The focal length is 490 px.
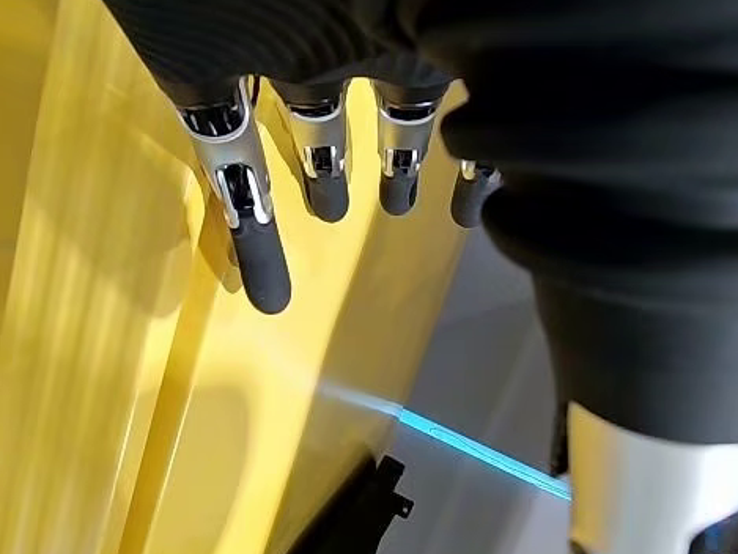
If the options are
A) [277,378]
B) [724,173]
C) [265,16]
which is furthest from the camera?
[277,378]

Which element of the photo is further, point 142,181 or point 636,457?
point 142,181

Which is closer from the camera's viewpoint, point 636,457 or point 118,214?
point 636,457

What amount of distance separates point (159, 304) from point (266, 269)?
0.089ft

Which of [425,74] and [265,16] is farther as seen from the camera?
[425,74]

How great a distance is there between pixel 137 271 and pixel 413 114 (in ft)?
0.285

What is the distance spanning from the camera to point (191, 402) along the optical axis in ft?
0.440

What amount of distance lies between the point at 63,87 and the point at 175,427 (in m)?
0.088

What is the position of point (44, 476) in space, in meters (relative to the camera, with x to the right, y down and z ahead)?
(-0.085, 0.052, 0.124)

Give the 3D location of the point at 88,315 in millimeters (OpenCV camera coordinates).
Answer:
(-68, 9, 116)

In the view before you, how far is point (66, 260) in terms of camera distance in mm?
115

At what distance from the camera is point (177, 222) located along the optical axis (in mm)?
113

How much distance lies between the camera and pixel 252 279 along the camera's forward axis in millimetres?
128

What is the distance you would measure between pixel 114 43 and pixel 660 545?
0.130 meters

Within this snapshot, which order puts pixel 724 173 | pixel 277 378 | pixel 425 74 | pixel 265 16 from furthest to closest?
pixel 277 378
pixel 425 74
pixel 265 16
pixel 724 173

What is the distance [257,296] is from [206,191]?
3.1 centimetres

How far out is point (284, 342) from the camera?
18.5cm

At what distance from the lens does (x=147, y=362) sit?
11.8 centimetres

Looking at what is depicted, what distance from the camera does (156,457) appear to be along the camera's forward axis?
0.133 metres

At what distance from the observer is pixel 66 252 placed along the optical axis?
11.5 cm

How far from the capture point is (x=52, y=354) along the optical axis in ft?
0.390

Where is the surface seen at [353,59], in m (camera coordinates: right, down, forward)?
(-0.003, -0.034, 0.081)

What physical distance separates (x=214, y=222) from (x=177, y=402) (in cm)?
5.1
